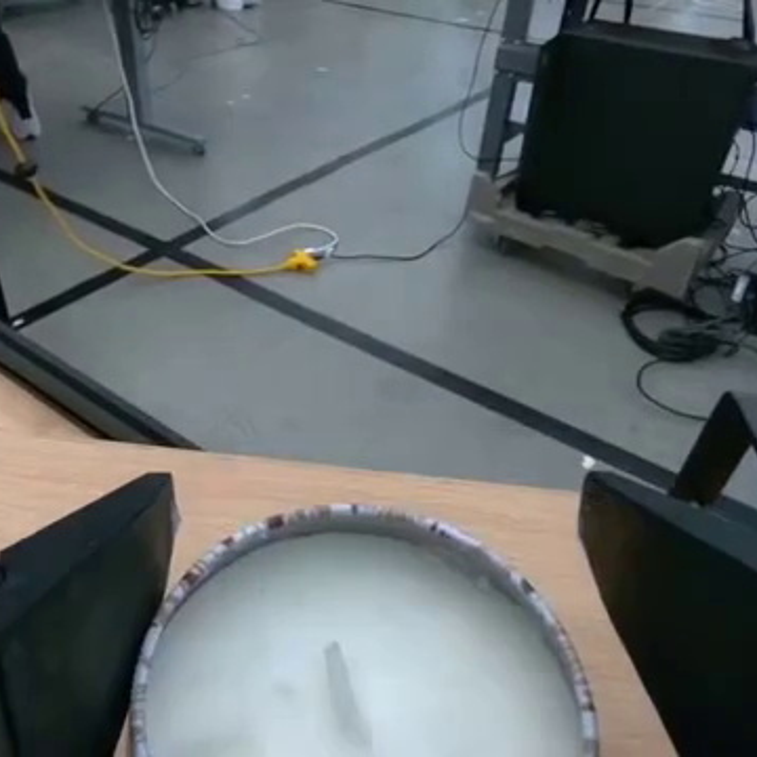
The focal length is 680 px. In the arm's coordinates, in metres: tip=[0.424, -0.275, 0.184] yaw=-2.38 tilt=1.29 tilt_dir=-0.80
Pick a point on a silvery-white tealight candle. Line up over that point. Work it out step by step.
Silvery-white tealight candle: pixel (358, 629)
Where the gripper would land: (373, 499)
Error right in the picture: about -0.003 m
Error up in the picture: about -0.021 m
Picture right, in the arm's axes = (cos(yaw), sin(yaw)) = (cos(-2.38), sin(-2.38)) = (-0.724, -0.690)
Picture up, in the arm's axes = (-sin(yaw), cos(yaw)) = (0.690, -0.724)
Move = error right * picture right + error up * picture up = -0.003 * (-0.724, -0.690) + (-0.021) * (0.690, -0.724) = (-0.012, 0.017) m
New position = tip + move = (0.424, -0.275) + (-0.012, 0.017) = (0.412, -0.258) m
Distance to move = sqrt((-0.012)^2 + 0.017^2) = 0.021 m
Already lined up (within 0.02 m)? 0.021 >= 0.02, so no
